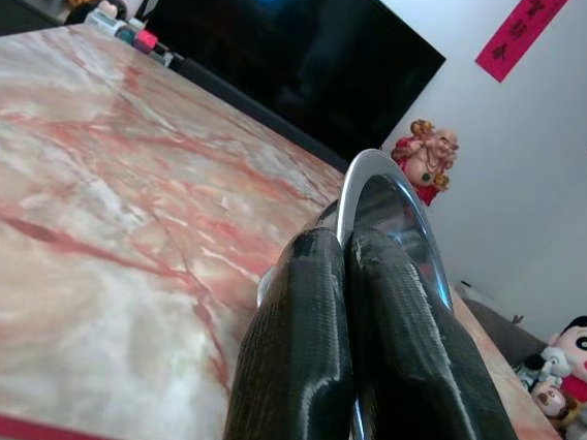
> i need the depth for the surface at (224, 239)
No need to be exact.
It's 0.47 m away.
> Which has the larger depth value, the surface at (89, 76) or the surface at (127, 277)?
The farther one is the surface at (89, 76).
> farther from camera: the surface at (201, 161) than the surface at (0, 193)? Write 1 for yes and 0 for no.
1
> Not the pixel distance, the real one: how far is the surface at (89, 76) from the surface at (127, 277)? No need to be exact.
Looks like 0.44 m.
